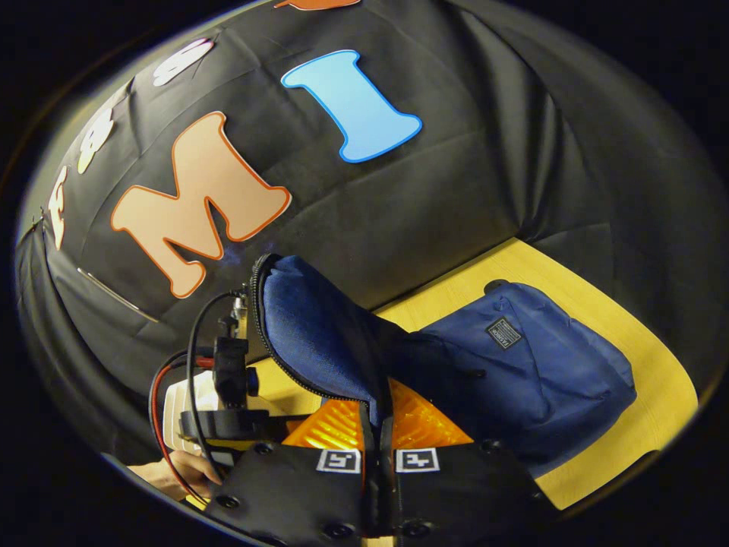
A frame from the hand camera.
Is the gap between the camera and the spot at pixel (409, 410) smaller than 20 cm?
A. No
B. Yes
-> B
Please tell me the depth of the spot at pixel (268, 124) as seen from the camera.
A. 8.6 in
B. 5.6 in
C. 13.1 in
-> C
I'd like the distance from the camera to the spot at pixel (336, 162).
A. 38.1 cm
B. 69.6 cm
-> A
